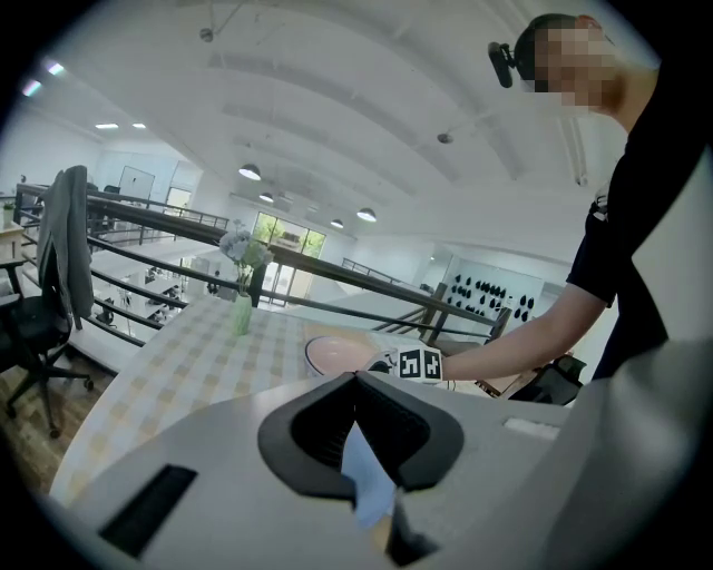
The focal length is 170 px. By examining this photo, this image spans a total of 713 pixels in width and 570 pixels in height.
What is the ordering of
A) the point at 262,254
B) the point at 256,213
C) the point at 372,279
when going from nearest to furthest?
the point at 262,254 → the point at 372,279 → the point at 256,213

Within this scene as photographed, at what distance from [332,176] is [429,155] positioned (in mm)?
2806

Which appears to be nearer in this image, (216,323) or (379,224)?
(216,323)

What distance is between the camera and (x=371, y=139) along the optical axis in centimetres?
278.8

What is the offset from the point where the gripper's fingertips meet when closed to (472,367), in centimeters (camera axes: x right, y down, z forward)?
(24.1, 12.0, 18.5)

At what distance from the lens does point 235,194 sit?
494.5 centimetres

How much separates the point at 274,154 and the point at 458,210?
5051 millimetres

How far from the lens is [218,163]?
346.9cm

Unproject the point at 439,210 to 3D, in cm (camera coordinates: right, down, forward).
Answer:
(216.2, -195.8, 386.4)

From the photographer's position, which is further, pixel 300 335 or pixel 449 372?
pixel 300 335

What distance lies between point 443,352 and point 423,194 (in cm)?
435.8

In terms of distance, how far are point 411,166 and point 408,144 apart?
2.093 ft

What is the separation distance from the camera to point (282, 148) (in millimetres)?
3445

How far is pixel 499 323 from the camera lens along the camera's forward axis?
2.01m

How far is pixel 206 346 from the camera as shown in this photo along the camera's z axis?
1.139 feet

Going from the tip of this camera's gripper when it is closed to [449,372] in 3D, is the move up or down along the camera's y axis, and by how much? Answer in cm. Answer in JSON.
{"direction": "down", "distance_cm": 13.4}

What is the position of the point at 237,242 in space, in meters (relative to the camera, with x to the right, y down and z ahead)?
(-0.320, -0.122, 0.397)

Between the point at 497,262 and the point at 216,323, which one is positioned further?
the point at 497,262

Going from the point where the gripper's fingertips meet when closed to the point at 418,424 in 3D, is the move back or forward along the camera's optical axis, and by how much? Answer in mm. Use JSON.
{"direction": "back", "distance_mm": 56}

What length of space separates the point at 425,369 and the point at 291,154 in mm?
5330

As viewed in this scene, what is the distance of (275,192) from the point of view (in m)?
5.32

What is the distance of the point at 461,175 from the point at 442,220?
1221 mm

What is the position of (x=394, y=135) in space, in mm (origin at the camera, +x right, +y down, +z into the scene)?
(739, -2853, 2487)

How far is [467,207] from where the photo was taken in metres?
3.27

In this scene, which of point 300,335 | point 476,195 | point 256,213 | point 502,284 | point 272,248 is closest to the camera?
point 300,335

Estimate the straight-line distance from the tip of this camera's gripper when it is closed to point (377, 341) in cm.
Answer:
74.8

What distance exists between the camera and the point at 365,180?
422.6cm
